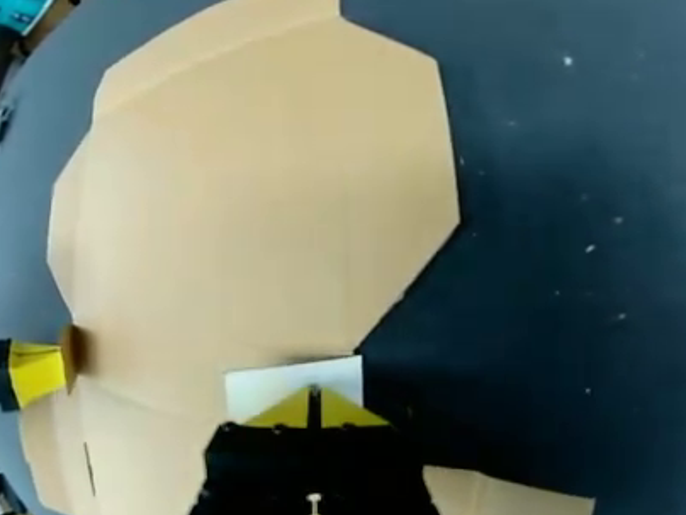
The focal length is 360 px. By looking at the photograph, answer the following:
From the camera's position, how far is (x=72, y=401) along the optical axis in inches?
7.02

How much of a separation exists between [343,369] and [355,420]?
0.027m

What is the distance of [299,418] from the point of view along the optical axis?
0.088m

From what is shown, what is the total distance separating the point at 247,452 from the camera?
2.58 inches

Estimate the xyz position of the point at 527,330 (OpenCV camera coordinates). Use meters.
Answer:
(0.057, 0.022, 0.098)

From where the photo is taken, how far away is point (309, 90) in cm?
13.3

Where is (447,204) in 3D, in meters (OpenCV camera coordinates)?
(0.033, -0.016, 0.109)

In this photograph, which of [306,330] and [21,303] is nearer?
[306,330]

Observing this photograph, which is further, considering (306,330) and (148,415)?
(148,415)

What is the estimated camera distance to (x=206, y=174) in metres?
0.148

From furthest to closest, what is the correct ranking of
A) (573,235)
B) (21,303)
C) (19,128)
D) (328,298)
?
(19,128), (21,303), (328,298), (573,235)

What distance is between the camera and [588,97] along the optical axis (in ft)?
0.314

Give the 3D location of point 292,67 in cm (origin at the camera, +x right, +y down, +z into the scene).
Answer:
(-2.0, -8.2, 13.8)

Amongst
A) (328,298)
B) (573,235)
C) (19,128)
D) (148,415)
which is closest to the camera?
(573,235)

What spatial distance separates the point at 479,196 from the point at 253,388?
0.102 m

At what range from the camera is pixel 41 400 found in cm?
18.4

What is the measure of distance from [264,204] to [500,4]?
0.131 m

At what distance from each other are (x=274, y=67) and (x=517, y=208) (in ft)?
0.382

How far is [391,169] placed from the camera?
0.117 metres

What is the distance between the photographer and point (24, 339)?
218 mm

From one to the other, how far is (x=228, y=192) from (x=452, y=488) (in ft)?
0.467

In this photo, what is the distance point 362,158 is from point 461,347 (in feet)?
0.233

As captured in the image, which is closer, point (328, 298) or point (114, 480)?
point (328, 298)
